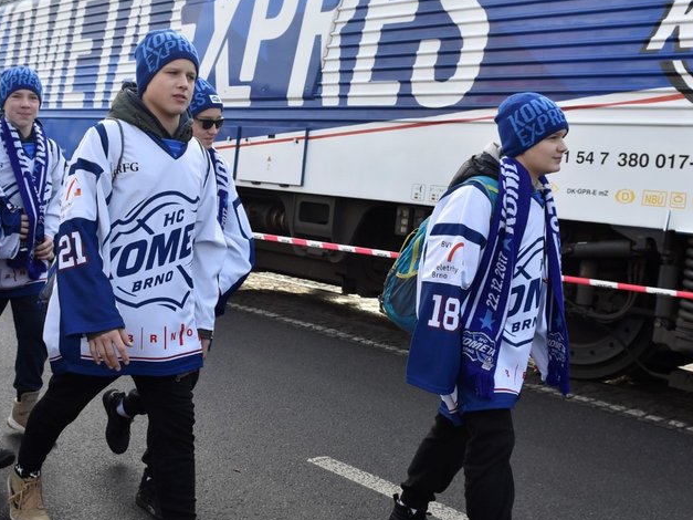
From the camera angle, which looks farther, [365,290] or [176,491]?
[365,290]

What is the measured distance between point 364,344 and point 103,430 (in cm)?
326

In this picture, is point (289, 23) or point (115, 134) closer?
point (115, 134)

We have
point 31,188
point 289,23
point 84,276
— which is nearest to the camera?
point 84,276

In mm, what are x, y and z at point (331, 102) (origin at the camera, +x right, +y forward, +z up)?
(-143, 8410, 1423)

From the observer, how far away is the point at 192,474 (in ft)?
9.85

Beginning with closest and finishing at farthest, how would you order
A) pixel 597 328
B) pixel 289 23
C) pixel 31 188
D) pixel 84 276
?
pixel 84 276 → pixel 31 188 → pixel 597 328 → pixel 289 23

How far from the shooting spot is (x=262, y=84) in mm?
9030

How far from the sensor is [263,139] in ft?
29.8

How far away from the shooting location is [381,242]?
8.69 metres

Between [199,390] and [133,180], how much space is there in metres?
2.97

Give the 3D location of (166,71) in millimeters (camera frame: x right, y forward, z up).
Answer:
(-585, 2982, 612)

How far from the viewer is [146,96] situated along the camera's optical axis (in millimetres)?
3027

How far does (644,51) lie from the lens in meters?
6.34

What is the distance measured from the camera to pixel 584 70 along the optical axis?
6666 millimetres

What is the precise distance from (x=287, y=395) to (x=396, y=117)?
3.04 m

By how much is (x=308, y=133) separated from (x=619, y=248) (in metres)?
3.22

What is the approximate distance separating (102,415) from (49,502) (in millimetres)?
1270

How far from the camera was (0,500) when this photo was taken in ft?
12.0

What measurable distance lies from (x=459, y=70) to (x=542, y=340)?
173 inches

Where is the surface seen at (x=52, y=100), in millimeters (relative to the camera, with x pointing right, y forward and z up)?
(-3933, 12186, 2140)

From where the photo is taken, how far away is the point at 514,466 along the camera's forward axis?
4715 millimetres

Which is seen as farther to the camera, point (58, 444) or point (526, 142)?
point (58, 444)
